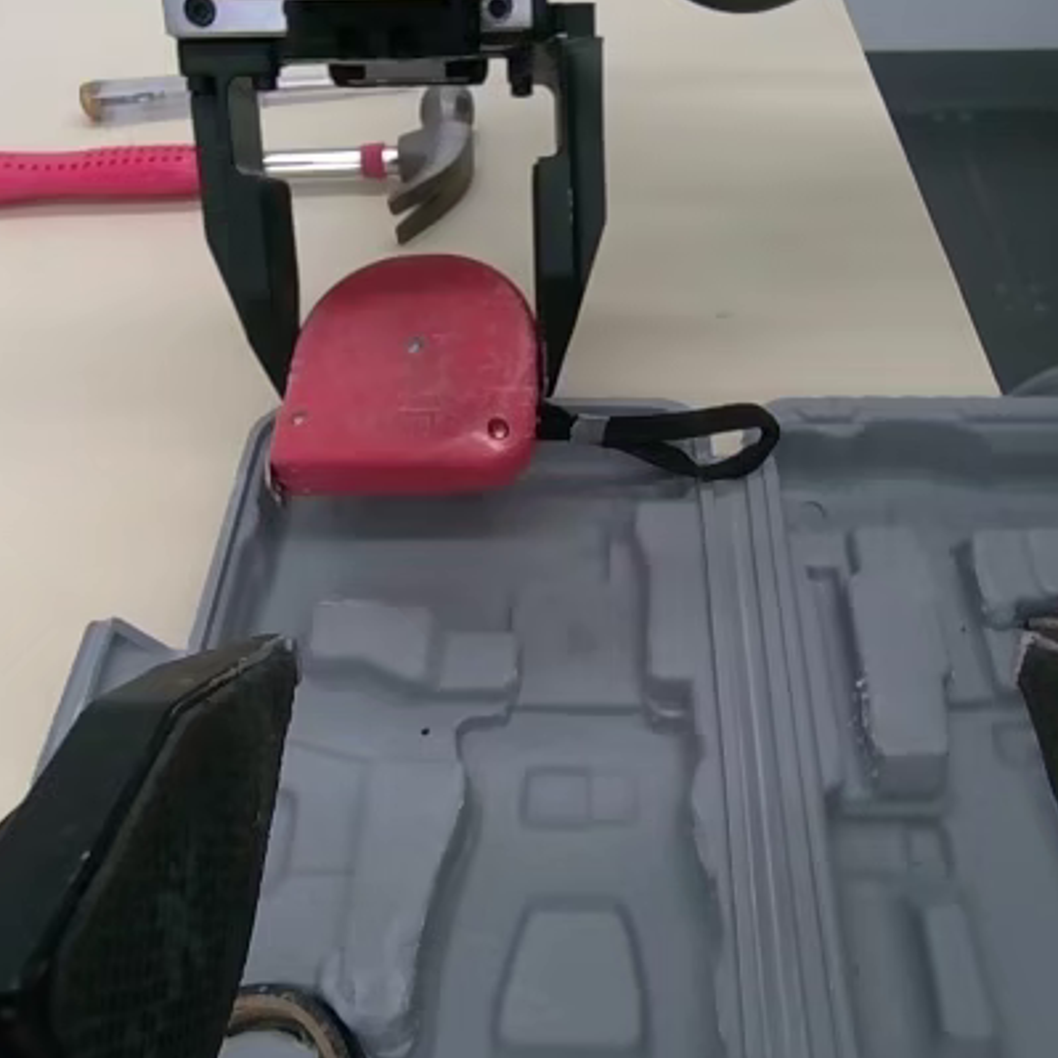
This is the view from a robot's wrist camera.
Before the grasp: does the red tape measure fit within a 100 millimetres grip aperture? Format: JSON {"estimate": true}
How far away does the red tape measure sit from the point where this was shot, in mm? Format: JSON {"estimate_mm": 228}
